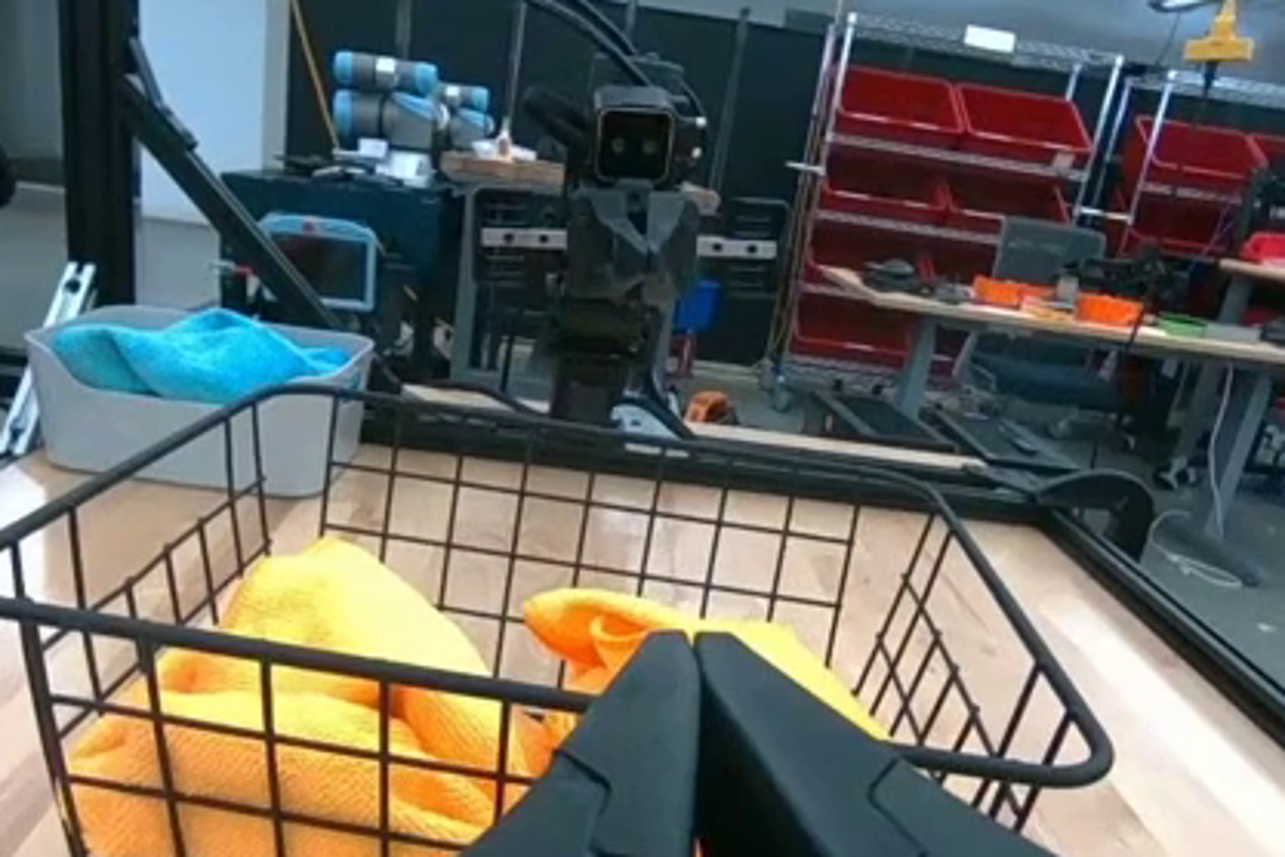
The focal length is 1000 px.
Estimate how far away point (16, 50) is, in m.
3.872
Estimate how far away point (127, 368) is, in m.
0.589
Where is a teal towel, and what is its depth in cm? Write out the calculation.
Pixel: (217, 356)
Endpoints: (60, 356), (346, 356)
Span in the image = 346 - 60 = 286 px
True span: about 17.3 cm
Distance from the camera = focal length * true span / span in the image = 1000 * 17.3 / 286 = 60.5 cm
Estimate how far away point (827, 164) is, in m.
3.714
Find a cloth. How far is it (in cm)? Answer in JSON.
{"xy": [322, 599], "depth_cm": 31.3}
